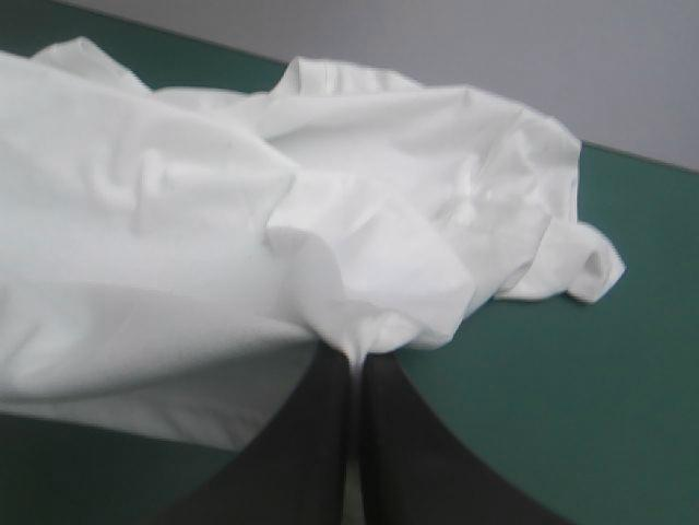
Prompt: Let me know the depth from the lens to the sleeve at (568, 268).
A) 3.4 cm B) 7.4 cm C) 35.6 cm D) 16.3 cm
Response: C

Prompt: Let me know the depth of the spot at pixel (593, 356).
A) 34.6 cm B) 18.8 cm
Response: A

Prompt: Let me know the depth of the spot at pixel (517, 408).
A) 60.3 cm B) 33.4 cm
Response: B

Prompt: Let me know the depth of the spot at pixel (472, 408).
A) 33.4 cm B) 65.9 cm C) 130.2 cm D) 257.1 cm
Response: A

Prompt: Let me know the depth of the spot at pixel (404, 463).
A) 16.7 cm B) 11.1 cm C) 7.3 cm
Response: C

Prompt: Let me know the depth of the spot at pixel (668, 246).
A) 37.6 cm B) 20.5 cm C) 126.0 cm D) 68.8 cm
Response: A

